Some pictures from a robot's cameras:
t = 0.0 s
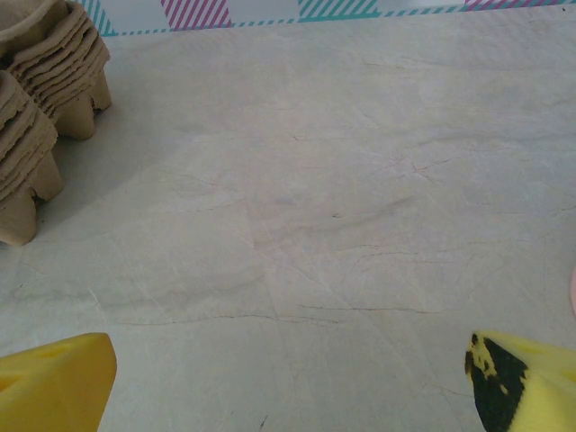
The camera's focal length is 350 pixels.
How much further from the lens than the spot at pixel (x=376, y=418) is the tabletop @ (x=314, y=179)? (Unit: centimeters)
8.8
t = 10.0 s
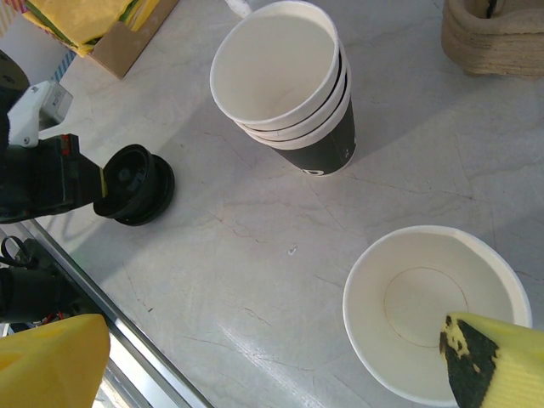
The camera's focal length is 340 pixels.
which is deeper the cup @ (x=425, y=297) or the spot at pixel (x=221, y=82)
cup @ (x=425, y=297)
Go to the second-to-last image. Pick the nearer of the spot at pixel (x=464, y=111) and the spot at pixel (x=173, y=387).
spot at pixel (x=173, y=387)
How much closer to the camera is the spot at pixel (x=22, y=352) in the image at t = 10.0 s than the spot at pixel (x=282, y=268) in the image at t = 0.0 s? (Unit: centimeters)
12.1
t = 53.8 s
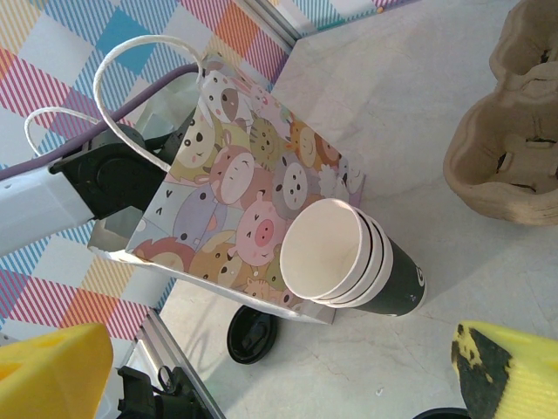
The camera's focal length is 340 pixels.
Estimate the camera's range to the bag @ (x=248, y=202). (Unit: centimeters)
33.2
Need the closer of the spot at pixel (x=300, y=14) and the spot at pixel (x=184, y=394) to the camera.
spot at pixel (x=184, y=394)
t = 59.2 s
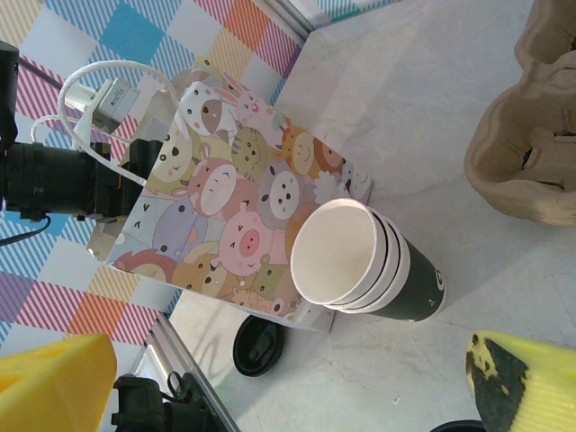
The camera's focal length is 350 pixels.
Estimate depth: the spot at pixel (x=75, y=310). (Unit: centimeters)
69.4
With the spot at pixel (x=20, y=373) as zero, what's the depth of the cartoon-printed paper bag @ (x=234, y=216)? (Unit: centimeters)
25.9
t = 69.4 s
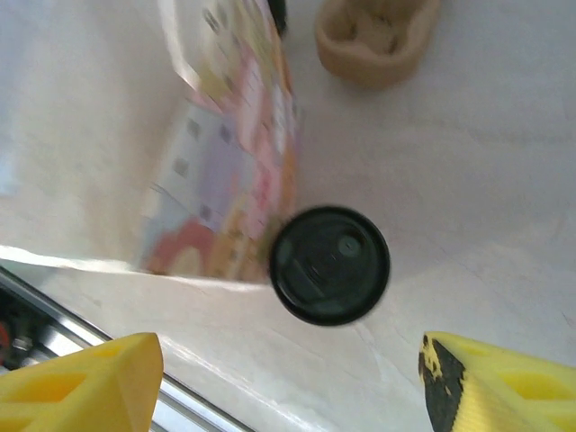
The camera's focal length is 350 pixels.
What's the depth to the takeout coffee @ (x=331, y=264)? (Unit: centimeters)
24.8
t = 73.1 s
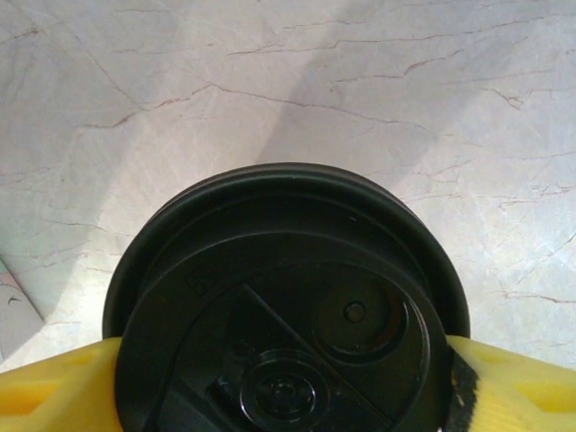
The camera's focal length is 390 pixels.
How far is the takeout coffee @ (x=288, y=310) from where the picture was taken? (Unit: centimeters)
7.9
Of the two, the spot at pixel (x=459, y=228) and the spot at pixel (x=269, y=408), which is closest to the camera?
spot at pixel (x=269, y=408)
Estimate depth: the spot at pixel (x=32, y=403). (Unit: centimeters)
7.0
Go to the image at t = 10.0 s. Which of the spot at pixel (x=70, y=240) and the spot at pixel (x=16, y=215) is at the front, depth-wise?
spot at pixel (x=16, y=215)
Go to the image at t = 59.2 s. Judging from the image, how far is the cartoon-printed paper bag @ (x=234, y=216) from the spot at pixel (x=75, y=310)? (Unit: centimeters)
55.0
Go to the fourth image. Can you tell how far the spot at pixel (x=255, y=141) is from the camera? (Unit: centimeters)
34.4
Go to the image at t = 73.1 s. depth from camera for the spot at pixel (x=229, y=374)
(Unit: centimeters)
8.1
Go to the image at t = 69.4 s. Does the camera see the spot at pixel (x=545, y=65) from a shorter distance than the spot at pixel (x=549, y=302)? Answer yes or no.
no
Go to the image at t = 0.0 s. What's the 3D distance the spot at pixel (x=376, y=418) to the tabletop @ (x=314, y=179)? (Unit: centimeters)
13.7
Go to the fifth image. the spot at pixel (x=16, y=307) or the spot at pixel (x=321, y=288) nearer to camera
spot at pixel (x=321, y=288)
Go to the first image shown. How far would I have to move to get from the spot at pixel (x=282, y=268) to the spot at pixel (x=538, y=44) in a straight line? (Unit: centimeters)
28.0
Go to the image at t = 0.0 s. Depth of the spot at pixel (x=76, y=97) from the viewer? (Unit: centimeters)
26.6
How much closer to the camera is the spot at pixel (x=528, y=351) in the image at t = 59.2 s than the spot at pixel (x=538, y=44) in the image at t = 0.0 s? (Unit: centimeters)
20.6
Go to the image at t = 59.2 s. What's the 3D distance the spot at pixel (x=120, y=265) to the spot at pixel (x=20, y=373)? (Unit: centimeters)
21.7
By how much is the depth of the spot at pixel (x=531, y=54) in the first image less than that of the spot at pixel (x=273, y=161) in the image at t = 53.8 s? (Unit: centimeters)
8.4
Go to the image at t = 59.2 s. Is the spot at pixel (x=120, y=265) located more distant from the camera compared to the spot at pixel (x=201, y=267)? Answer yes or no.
no
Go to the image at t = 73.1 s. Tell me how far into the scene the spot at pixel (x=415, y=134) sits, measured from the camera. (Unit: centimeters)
19.0
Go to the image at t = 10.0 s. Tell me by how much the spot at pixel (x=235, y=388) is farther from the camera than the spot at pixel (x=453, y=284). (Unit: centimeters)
4.6
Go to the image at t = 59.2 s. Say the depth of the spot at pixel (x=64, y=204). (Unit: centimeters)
27.9
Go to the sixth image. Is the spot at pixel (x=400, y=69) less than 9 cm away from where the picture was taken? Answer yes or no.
no
